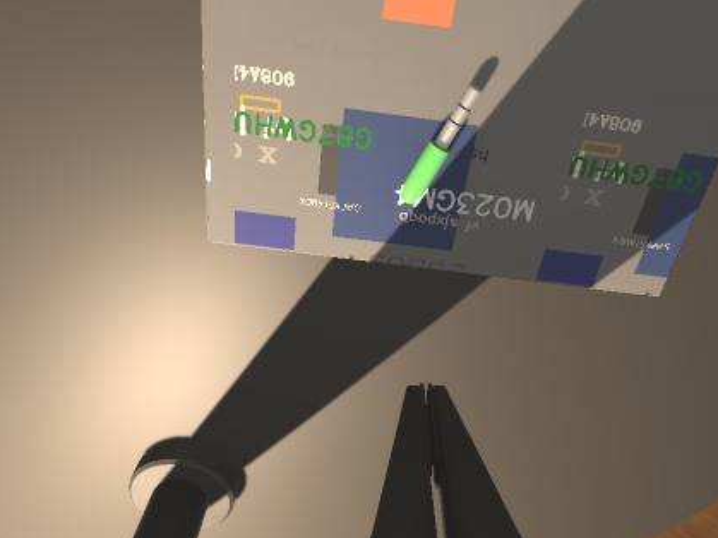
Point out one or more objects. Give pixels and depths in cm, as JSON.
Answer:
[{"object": "box", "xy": [545, 132], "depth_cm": 26.1}, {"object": "plug", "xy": [437, 149], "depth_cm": 25.7}]

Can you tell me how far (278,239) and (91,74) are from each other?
0.16m

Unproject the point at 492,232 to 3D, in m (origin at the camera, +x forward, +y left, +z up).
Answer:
(0.287, -0.067, 0.018)

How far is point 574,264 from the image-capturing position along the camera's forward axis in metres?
0.29

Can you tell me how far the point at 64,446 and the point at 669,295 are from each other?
500 millimetres

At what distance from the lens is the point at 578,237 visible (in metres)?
0.29

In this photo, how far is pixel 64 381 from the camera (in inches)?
18.34

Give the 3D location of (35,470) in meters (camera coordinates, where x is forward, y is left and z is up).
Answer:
(0.520, 0.286, -0.178)

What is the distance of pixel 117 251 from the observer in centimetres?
40.3

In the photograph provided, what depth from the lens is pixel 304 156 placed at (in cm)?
27.3

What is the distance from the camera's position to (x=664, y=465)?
0.48 m

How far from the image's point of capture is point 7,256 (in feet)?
1.35

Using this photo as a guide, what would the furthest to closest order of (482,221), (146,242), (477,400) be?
(477,400) > (146,242) > (482,221)

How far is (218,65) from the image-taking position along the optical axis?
25.5cm

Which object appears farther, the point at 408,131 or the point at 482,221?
the point at 482,221

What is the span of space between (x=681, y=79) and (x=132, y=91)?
29.3 centimetres

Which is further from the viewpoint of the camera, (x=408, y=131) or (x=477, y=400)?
(x=477, y=400)

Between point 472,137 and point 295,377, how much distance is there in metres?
0.26
